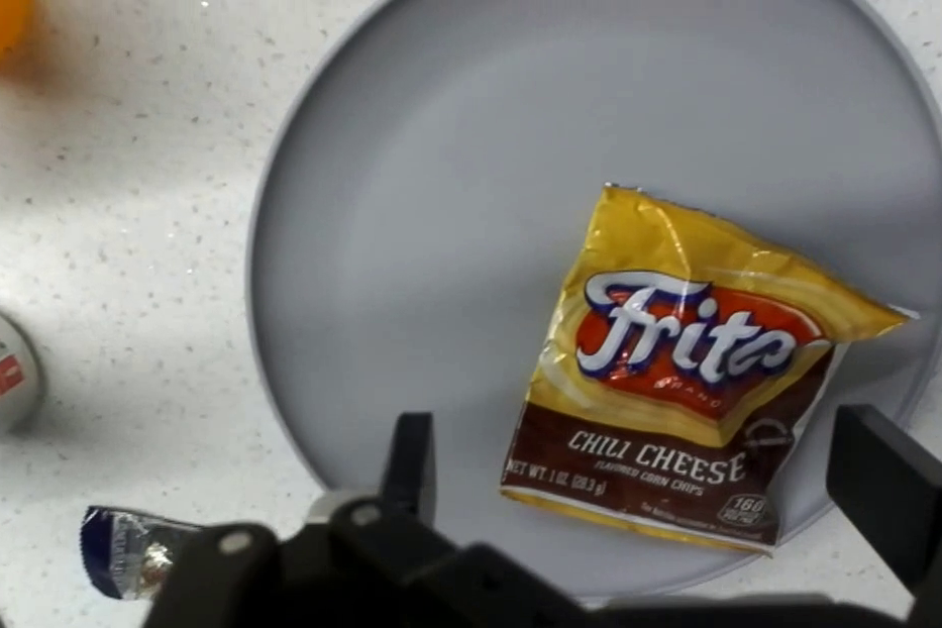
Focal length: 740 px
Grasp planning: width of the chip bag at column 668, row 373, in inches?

Roughly 4 inches.

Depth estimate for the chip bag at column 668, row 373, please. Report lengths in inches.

Roughly 11 inches.

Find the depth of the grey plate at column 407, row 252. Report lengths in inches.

Roughly 11 inches.

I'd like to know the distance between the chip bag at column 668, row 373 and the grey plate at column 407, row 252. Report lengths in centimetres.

Roughly 11 centimetres.

